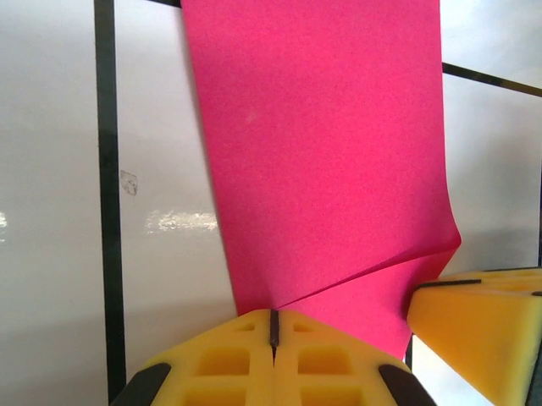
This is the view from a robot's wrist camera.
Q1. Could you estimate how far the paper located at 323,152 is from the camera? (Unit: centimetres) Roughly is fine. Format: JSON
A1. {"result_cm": 10}

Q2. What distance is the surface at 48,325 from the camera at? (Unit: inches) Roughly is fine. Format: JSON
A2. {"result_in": 3}

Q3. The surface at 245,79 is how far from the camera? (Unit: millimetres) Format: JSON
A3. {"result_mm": 88}

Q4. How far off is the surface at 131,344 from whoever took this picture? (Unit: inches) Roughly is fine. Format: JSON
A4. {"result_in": 3}

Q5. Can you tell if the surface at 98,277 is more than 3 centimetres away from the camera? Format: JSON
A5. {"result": true}

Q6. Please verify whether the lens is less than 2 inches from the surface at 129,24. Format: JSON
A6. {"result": false}

